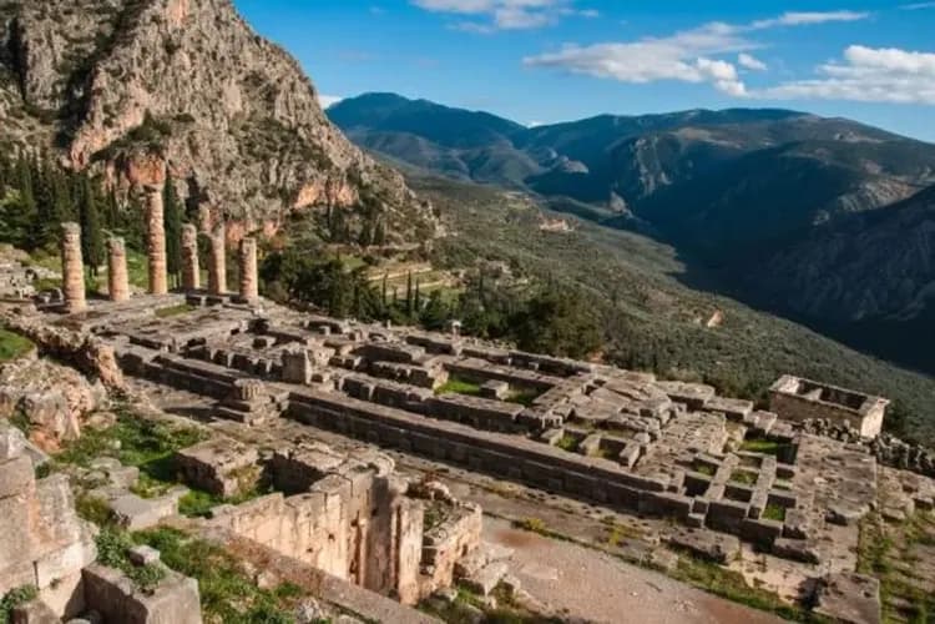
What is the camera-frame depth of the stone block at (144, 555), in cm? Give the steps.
Edges: (128, 555), (160, 555)
True size across the line of sight ≈ 31.7 cm
Size in pixels = 160 - 128 = 32 px
Focal length ≈ 790 px
Depth = focal length * true size / size in pixels = 790 * 31.7 / 32 = 782.6 cm
